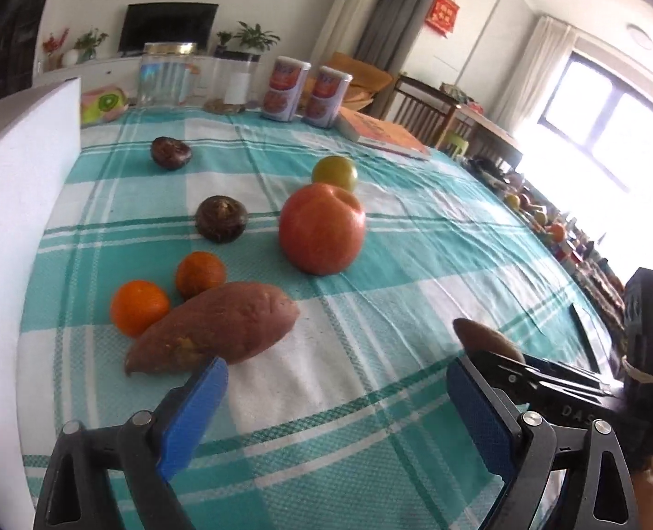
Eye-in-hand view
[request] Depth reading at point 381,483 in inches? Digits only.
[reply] 4.5
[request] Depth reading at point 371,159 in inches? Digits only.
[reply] 18.0
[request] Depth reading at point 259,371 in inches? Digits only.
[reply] 5.7
